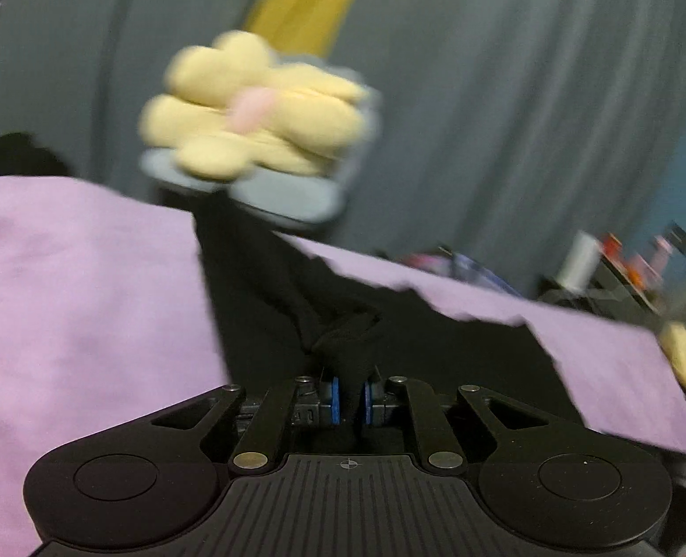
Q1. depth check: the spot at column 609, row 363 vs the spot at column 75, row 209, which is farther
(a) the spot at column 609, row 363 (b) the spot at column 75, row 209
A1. a

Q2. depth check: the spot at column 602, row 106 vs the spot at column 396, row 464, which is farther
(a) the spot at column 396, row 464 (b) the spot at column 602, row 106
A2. b

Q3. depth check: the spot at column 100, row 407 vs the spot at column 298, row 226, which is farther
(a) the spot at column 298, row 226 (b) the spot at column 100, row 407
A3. a

